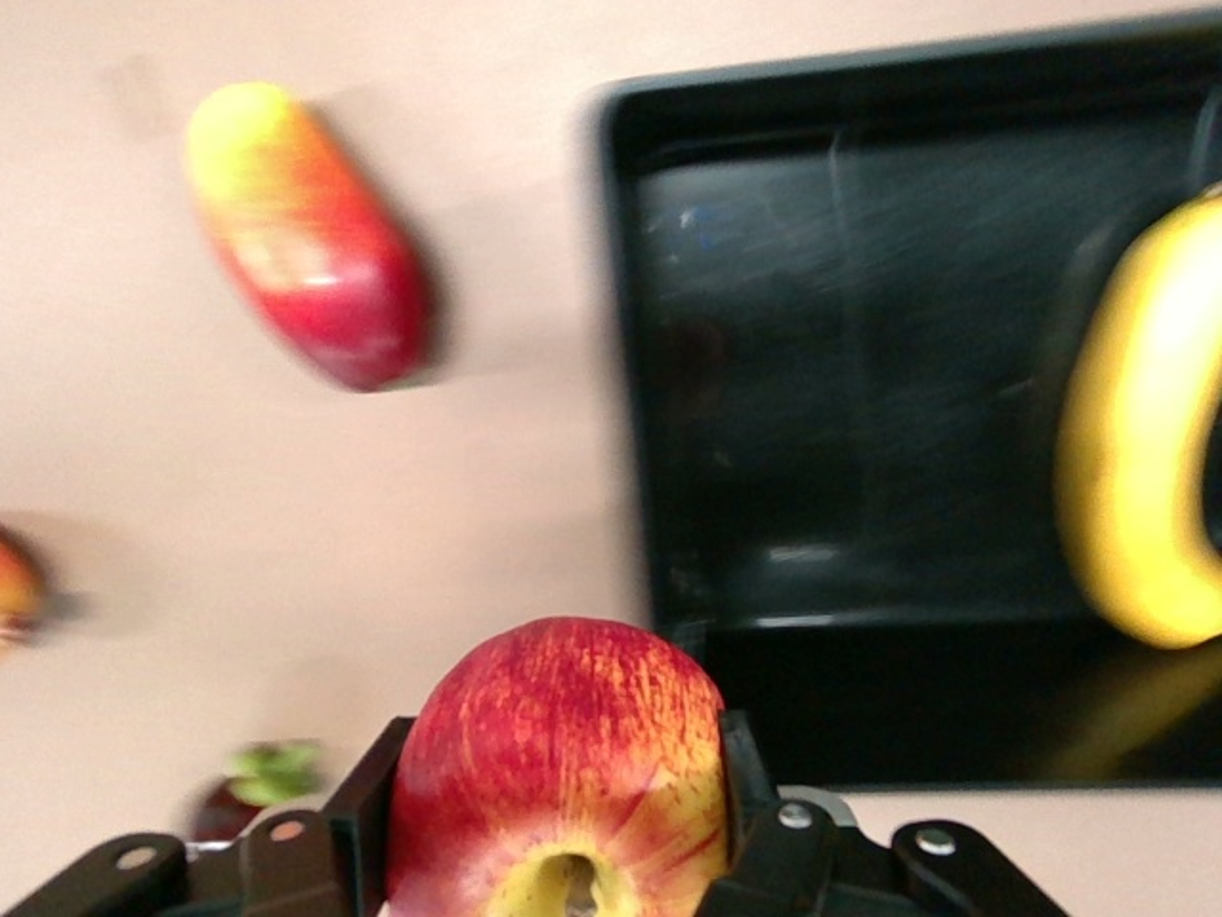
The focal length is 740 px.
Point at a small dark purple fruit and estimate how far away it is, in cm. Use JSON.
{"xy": [258, 784], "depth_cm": 39.0}
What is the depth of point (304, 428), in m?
0.349
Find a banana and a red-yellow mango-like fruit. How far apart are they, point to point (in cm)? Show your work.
Banana: at (1127, 480), depth: about 28.4 cm
Red-yellow mango-like fruit: at (308, 230), depth: about 26.9 cm
Offset in the image plane: about 32.3 cm
Depth offset = 28.4 - 26.9 = 1.5 cm
Distance = sqrt(offset in the image plane^2 + depth offset^2) = sqrt(32.3^2 + 1.5^2) = 32.3 cm
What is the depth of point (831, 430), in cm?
32.3
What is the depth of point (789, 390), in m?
0.319
